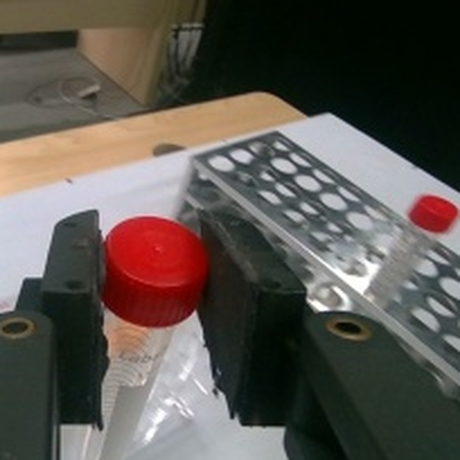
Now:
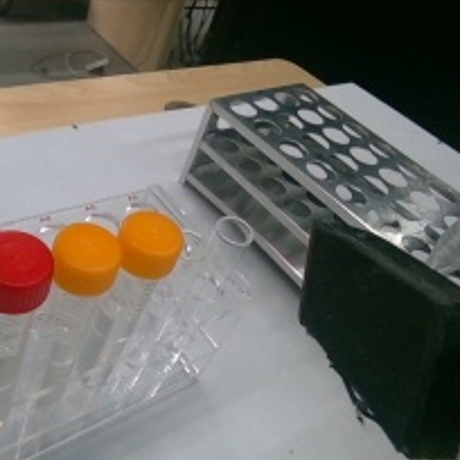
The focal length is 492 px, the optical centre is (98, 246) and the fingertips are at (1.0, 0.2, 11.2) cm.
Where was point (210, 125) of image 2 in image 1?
[193, 177]
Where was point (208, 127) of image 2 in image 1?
[190, 180]
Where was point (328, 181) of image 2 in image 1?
[299, 229]
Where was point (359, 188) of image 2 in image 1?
[329, 235]
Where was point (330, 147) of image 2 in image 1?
[301, 195]
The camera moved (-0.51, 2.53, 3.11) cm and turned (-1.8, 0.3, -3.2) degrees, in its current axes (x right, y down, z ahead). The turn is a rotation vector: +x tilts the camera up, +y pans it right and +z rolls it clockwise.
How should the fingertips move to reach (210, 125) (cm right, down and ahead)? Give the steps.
Match in image 1: (193, 177)
Lens distortion: small
Corrected for the turn = (193, 177) rotated by (1.8, -0.3, 3.2) degrees = (195, 167)
Shift in y = 167 - 125 = 42 px
Pixels from centre = 167 - 246 = -79 px
Depth = (focal length * move down - pixels from centre * move ahead) / shift = (492 * 2.53 - (-79) * 3.11) / 42 = (1244.76 - (-245.69)) / 42 = 1490.45 / 42 = 35.5 cm
Right of the camera = (x - centre x) * depth / focal length = (210 - 98) * 35.5 / 492 = 8.1 cm
Down from the camera = (y - centre y) * depth / focal length = (125 - 246) * 35.5 / 492 = -8.7 cm
Offset = (right, down, depth) - fingertips = (8.1, -8.7, 35.5) - (1.0, 0.2, 11.2) = (7.1, -8.9, 24.3) cm
If I closed now, would that point be between the fingertips? no
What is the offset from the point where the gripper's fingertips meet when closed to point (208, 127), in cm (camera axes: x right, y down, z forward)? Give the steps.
Match in image 1: (190, 180)
Lens distortion: small
Corrected for the turn = (190, 180) rotated by (1.8, -0.3, 3.2) degrees = (192, 169)
Shift in y = 169 - 127 = 42 px
Pixels from centre = 169 - 246 = -77 px
Depth = (focal length * move down - pixels from centre * move ahead) / shift = (492 * 2.53 - (-77) * 3.11) / 42 = (1244.76 - (-239.47)) / 42 = 1484.23 / 42 = 35.3 cm
Right of the camera = (x - centre x) * depth / focal length = (208 - 98) * 35.3 / 492 = 7.9 cm
Down from the camera = (y - centre y) * depth / focal length = (127 - 246) * 35.3 / 492 = -8.5 cm
Offset = (right, down, depth) - fingertips = (7.9, -8.5, 35.3) - (1.0, 0.2, 11.2) = (6.9, -8.7, 24.1) cm
If I closed now, would that point be between the fingertips? no
